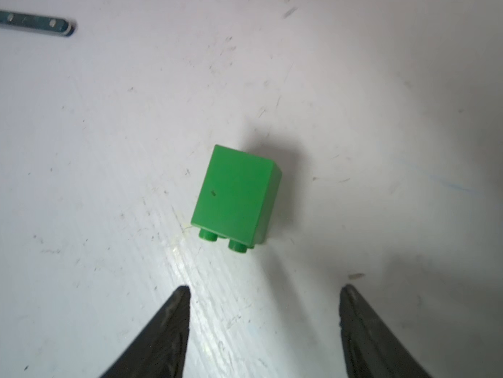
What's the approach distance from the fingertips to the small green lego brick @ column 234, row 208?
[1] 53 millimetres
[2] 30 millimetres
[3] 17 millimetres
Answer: [2] 30 millimetres
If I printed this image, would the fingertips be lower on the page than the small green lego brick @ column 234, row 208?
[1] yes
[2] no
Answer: [1] yes
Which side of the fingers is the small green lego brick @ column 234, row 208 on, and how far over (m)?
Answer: 0.015 metres to the left
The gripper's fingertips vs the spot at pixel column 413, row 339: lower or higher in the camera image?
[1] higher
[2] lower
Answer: [1] higher
